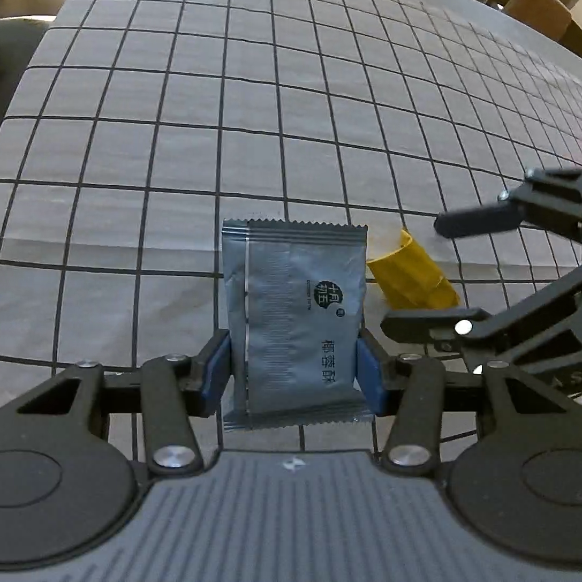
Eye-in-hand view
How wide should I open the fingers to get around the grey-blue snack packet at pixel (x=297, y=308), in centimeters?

5.0 cm

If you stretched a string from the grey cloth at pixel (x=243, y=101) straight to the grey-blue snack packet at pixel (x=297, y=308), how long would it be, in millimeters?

164 mm

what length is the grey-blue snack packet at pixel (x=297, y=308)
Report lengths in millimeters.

77 mm

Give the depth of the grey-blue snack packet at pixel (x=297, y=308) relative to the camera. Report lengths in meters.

0.145 m

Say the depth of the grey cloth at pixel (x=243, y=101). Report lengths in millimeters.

254 mm

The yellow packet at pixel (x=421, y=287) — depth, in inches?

8.1 in

